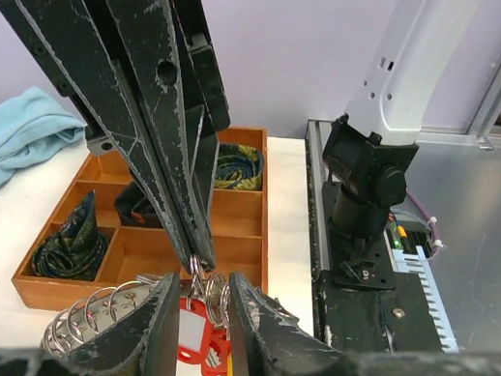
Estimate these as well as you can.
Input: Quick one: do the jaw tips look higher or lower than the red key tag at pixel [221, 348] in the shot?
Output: In the shot, the jaw tips appear higher than the red key tag at pixel [221, 348].
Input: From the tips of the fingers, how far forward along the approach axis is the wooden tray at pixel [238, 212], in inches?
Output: 10.1 in along the approach axis.
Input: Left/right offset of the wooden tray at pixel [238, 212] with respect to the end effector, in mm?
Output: About 43 mm right.
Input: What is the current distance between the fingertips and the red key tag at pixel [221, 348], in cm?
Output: Something like 2.8 cm.
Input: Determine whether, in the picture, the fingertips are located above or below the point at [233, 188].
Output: In the picture, the fingertips are below the point at [233, 188].
